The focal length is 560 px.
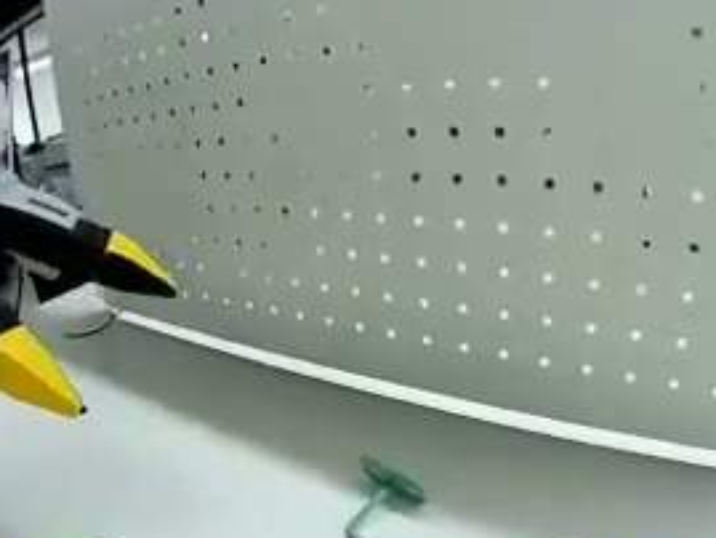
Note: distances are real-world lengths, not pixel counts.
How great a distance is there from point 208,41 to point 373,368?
0.850ft

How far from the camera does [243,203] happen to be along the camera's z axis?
40.2 centimetres

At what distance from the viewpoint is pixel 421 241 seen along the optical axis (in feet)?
1.088

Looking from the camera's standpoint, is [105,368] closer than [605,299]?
No

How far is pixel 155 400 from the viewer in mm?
406

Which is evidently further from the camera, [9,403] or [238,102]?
[9,403]

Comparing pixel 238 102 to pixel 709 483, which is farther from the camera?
pixel 238 102

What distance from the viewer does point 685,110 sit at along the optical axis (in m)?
0.224

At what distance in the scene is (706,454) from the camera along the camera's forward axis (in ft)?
0.881

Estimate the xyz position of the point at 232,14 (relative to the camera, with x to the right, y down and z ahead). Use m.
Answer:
(-0.082, -0.172, 0.346)

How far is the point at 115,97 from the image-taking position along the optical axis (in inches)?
17.64

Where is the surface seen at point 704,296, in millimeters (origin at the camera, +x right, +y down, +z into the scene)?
(176, 12, 248)

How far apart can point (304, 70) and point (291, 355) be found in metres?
0.215

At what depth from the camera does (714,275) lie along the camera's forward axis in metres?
0.241

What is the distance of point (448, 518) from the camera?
0.270 meters

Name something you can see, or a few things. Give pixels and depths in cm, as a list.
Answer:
- pegboard [589,91]: 24.8 cm

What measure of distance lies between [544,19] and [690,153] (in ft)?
0.311

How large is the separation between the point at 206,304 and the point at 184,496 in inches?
7.90
